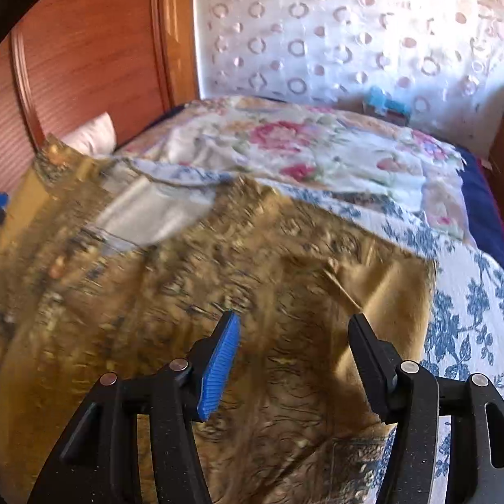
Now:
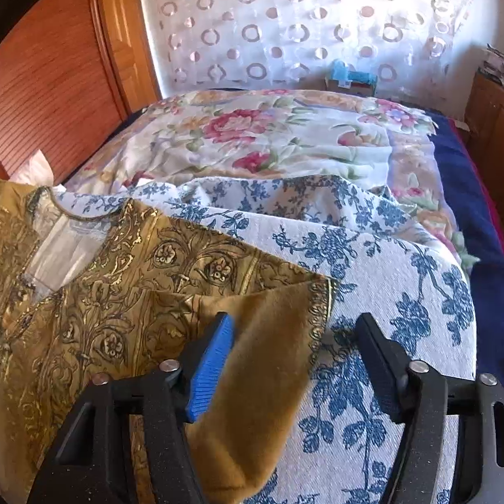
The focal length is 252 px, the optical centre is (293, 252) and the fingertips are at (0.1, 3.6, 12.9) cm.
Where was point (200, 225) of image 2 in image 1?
[322, 208]
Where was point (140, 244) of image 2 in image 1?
[261, 214]
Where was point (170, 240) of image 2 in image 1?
[293, 216]
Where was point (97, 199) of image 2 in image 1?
[189, 170]
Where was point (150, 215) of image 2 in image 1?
[269, 191]
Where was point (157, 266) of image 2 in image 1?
[282, 235]
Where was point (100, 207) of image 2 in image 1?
[195, 177]
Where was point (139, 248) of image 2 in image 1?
[259, 217]
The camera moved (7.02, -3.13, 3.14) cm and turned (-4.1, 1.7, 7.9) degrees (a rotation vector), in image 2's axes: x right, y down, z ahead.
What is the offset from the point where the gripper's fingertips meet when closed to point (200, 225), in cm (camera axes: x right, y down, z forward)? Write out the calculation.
In image 1: (322, 208)
Lens distortion: small
Without the rotation = (322, 208) rotated by (4.1, -1.7, -7.9) degrees = (307, 186)
Shift in x = 307 - 200 = 107 px
Pixels from centre = 307 - 293 = 14 px
Depth = (focal length × move right - pixels from centre × move ahead) / shift = (252 × 7.02 - 14 × 3.14) / 107 = (1769.04 - 43.96) / 107 = 1725.08 / 107 = 16.1 cm
Right of the camera ≈ -6.3 cm
Down from the camera ≈ -1.8 cm
From the fingertips = (right, down, depth) - fingertips = (-6.3, -1.8, 16.1) - (0.1, 3.6, 12.9) = (-6.4, -5.4, 3.2) cm
Between the fingers? no
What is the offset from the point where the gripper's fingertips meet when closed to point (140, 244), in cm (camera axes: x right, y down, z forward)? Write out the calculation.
In image 1: (261, 214)
Lens distortion: too large to triangulate
Depth by eye ≈ 14.6 cm
Right of the camera ≈ -10.3 cm
Down from the camera ≈ -0.6 cm
From the fingertips = (right, down, depth) - fingertips = (-10.3, -0.6, 14.6) - (0.1, 3.6, 12.9) = (-10.4, -4.2, 1.7) cm
Between the fingers? no
